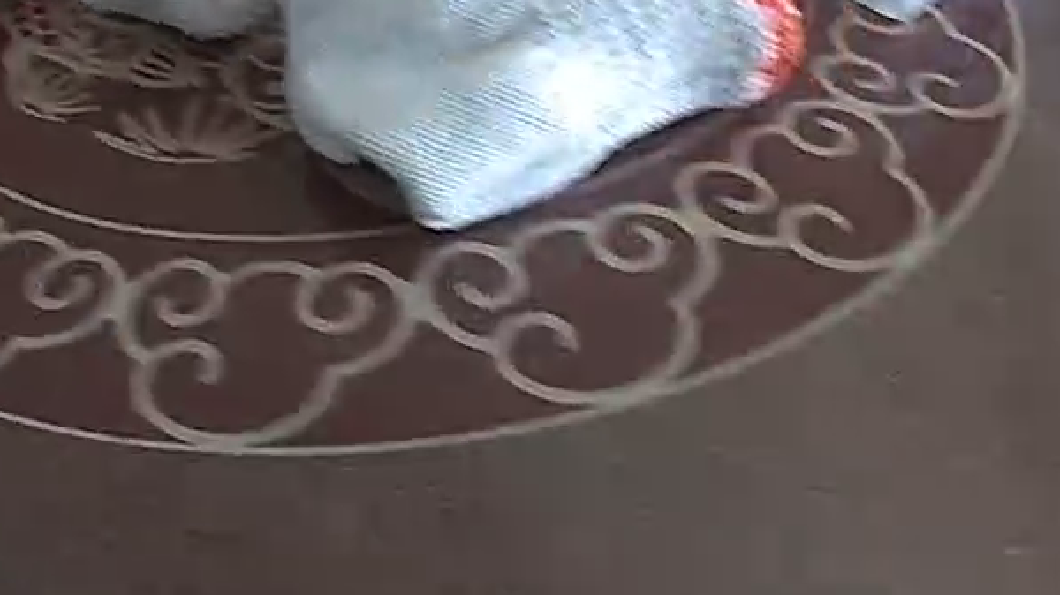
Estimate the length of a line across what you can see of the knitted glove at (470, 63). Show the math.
True size ≈ 10.1 cm
Endpoints: (286, 65), (797, 61)
Apparent size = √((797 − 286)² + (65 − 61)²) = 511 px
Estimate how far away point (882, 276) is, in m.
0.192
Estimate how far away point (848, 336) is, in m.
0.185
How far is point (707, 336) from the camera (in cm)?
18.8
